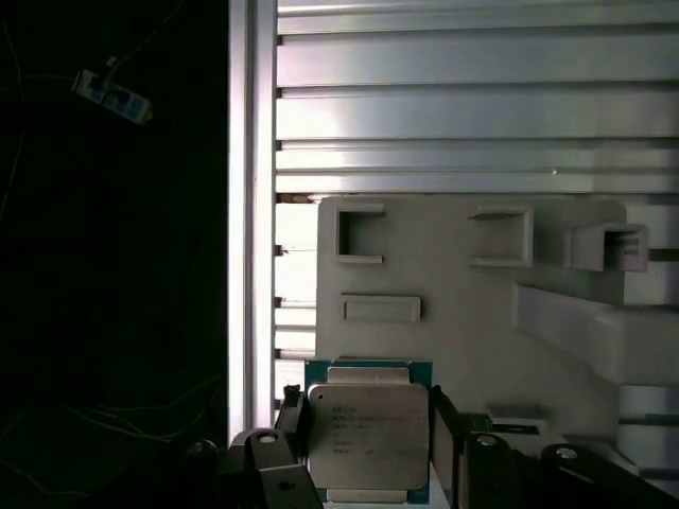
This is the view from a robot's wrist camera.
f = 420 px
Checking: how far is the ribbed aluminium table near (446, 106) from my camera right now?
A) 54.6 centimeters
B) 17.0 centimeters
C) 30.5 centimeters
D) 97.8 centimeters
C

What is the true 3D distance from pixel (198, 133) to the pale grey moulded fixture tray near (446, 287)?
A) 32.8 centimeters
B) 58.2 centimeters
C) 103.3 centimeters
C

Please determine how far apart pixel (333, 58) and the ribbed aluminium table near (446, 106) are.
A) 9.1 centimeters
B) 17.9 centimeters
A

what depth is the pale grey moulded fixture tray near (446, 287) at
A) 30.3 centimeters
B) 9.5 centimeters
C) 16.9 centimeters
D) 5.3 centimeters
A

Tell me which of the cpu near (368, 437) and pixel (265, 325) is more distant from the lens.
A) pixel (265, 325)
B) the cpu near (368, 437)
A

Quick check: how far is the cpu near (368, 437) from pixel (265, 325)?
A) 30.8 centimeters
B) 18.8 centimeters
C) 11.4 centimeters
B

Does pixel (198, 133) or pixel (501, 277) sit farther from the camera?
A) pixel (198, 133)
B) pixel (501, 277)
A

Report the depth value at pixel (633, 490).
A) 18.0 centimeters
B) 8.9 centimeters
B

